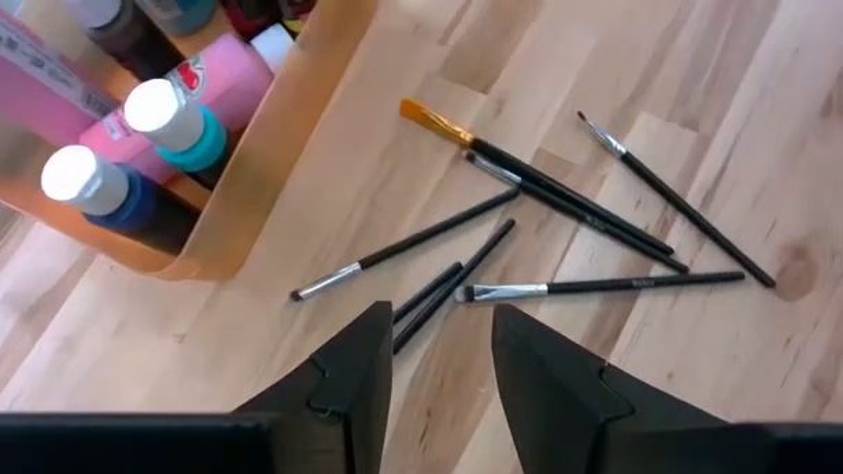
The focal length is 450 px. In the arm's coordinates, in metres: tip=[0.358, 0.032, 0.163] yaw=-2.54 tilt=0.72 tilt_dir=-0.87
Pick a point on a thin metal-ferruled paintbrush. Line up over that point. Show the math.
Thin metal-ferruled paintbrush: at (413, 110)
Going straight down, the gripper lands at: (445, 384)
Gap right in the image ~ -0.014 m
Gap up in the image ~ 0.167 m
Image right, in the arm's axes = (cos(yaw), sin(yaw)) = (cos(-2.54), sin(-2.54)) = (-0.824, -0.566)
Image up, in the arm's axes = (-sin(yaw), cos(yaw)) = (0.566, -0.824)
Move = gap right * image right + gap up * image up = -0.014 * (-0.824, -0.566) + 0.167 * (0.566, -0.824) = (0.106, -0.130) m
New position = tip + move = (0.358, 0.032) + (0.106, -0.130) = (0.464, -0.098) m
Length of the move = sqrt(0.106**2 + (-0.130)**2) = 0.168 m
Lined up already (within 0.02 m)? 0.168 >= 0.02, so no
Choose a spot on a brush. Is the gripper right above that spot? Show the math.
Brush: at (474, 293)
Going straight down, the gripper lands at: (445, 384)
Gap right in the image ~ 0.018 m
Gap up in the image ~ 0.049 m
Image right, in the arm's axes = (cos(yaw), sin(yaw)) = (cos(-2.54), sin(-2.54)) = (-0.824, -0.566)
Image up, in the arm's axes = (-sin(yaw), cos(yaw)) = (0.566, -0.824)
Move = gap right * image right + gap up * image up = 0.018 * (-0.824, -0.566) + 0.049 * (0.566, -0.824) = (0.013, -0.051) m
New position = tip + move = (0.358, 0.032) + (0.013, -0.051) = (0.371, -0.019) m
Length of the move = sqrt(0.013**2 + (-0.051)**2) = 0.053 m
Lined up (within 0.02 m)? 0.053 >= 0.02, so no
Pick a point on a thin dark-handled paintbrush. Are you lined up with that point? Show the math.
Thin dark-handled paintbrush: at (631, 161)
Going straight down, the gripper lands at: (445, 384)
Gap right in the image ~ 0.114 m
Gap up in the image ~ 0.123 m
Image right, in the arm's axes = (cos(yaw), sin(yaw)) = (cos(-2.54), sin(-2.54)) = (-0.824, -0.566)
Image up, in the arm's axes = (-sin(yaw), cos(yaw)) = (0.566, -0.824)
Move = gap right * image right + gap up * image up = 0.114 * (-0.824, -0.566) + 0.123 * (0.566, -0.824) = (-0.024, -0.166) m
New position = tip + move = (0.358, 0.032) + (-0.024, -0.166) = (0.334, -0.134) m
Length of the move = sqrt((-0.024)**2 + (-0.166)**2) = 0.168 m
Lined up (within 0.02 m)? 0.168 >= 0.02, so no
